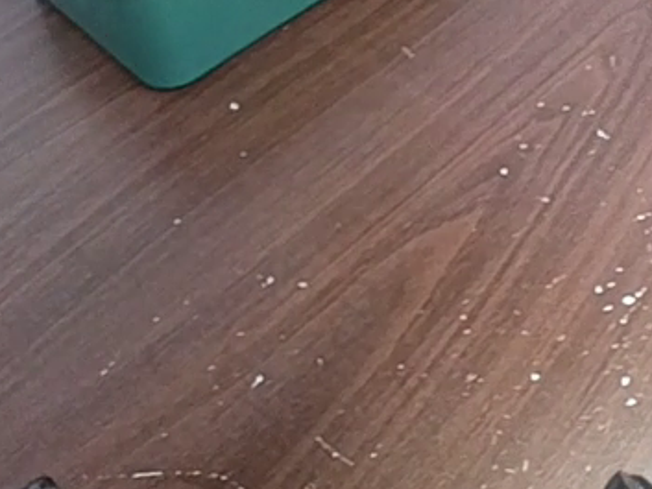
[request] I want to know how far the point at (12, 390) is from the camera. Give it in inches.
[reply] Somewhere near 10.1in.
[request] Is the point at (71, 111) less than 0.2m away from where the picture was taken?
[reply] no
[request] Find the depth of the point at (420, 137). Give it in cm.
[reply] The camera is 32.2cm from the point at (420, 137).
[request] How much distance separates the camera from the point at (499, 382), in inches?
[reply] I'd estimate 9.9in.
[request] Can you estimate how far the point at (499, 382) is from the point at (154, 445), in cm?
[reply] About 14.6cm, straight-line.
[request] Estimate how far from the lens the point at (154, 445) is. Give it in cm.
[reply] Close to 24.3cm.
